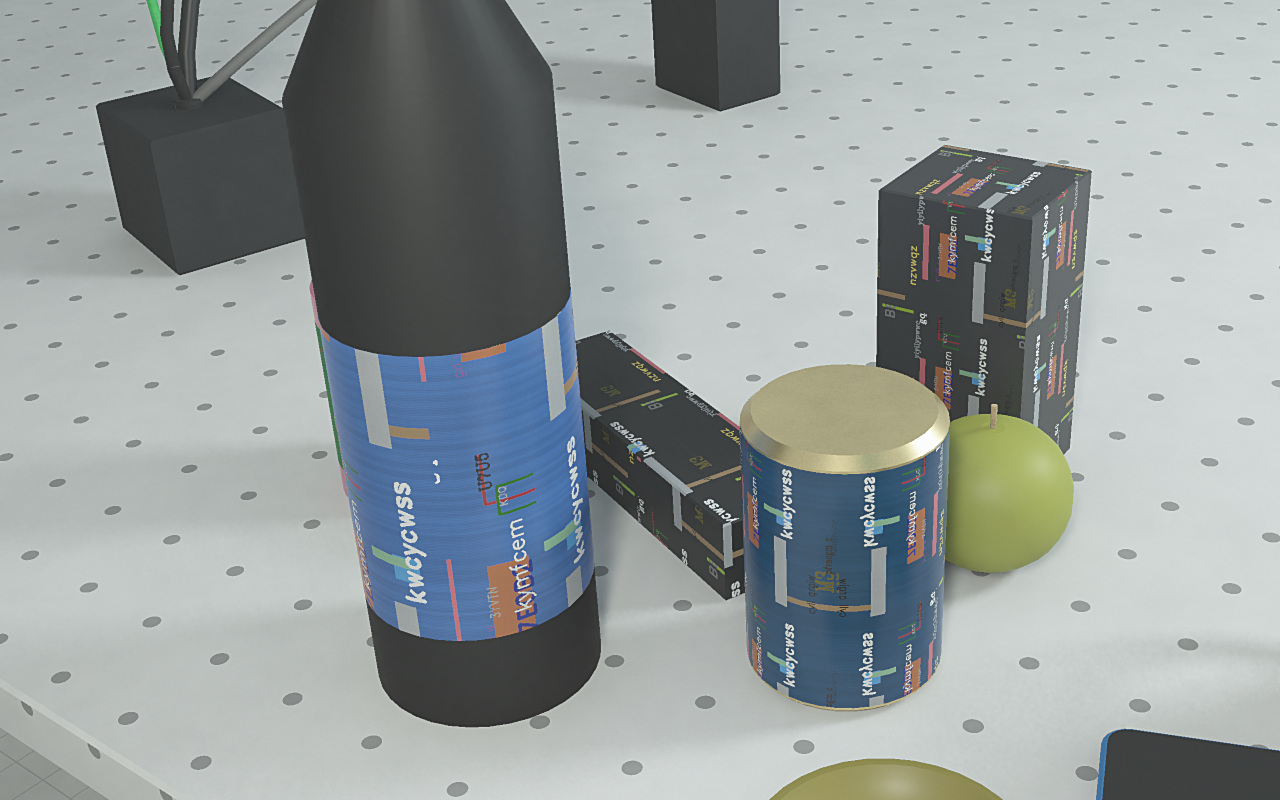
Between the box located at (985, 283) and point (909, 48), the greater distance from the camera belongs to point (909, 48).
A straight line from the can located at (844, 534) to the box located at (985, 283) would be 163 mm long.
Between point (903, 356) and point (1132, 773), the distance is 222 mm.
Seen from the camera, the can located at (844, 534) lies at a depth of 565 mm.
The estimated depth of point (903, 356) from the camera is 718 mm.
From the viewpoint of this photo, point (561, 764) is 591 mm away.
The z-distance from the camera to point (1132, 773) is 558 mm.
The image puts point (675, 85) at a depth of 1233 mm.
